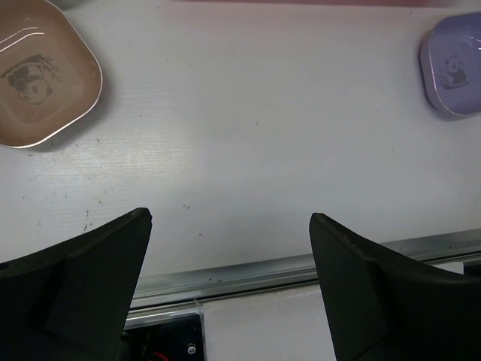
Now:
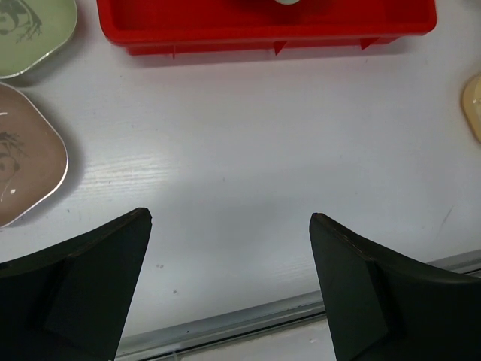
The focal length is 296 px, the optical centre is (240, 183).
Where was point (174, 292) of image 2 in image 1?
[200, 235]
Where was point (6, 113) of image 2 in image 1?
[42, 33]
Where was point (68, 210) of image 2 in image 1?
[97, 140]
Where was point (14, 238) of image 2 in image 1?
[43, 163]
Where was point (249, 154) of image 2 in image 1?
[284, 100]
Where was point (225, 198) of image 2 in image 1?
[257, 143]
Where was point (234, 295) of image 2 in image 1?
[260, 245]
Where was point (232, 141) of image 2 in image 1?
[268, 85]
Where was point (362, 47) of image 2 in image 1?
out of view
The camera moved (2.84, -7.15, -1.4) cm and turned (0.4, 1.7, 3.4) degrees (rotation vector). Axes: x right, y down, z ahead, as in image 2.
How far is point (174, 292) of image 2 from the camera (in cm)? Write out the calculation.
In image 1: (200, 235)
Lens distortion: small
With the camera's turn undone = (200, 235) rotated by (-0.4, -1.7, -3.4) degrees = (194, 240)
Parallax in y = 240 - 292 = -52 px
Pixels from centre = 240 - 183 = 57 px
Depth = (focal length · move down - pixels from centre · move ahead) / parallax = (296 · (-7.15) - 57 · (-1.4)) / (-52) = (-2116.4 - (-79.8)) / (-52) = -2036.6 / (-52) = 39.2 cm
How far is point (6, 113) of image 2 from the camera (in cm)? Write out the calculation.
In image 1: (42, 33)
Lens distortion: small
With the camera's turn undone = (42, 33) rotated by (-0.4, -1.7, -3.4) degrees = (21, 45)
Parallax in y = 45 - 113 = -68 px
Pixels from centre = 45 - 183 = -138 px
Depth = (focal length · move down - pixels from centre · move ahead) / parallax = (296 · (-7.15) - (-138) · (-1.4)) / (-68) = (-2116.4 - 193.2) / (-68) = -2309.6 / (-68) = 34.0 cm
